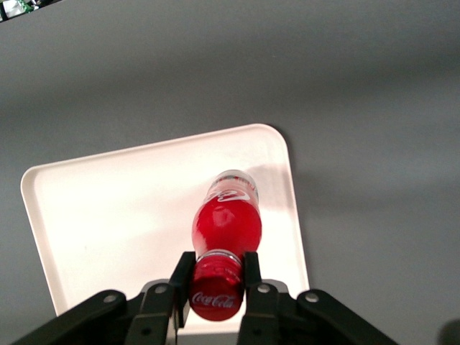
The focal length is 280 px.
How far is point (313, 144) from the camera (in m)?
0.33
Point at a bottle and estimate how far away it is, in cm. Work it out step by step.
Pixel: (227, 224)
Edges: (193, 243), (257, 246)
Apparent size = √((257 - 193)² + (246 - 243)²) = 64 px
Real size ≈ 4.1 cm
Distance from the camera = focal length × real size / apparent size = 280 × 4.1 / 64 = 17.9 cm
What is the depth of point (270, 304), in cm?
9.8
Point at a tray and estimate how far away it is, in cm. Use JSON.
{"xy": [111, 213], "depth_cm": 37.8}
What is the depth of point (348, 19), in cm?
29.9
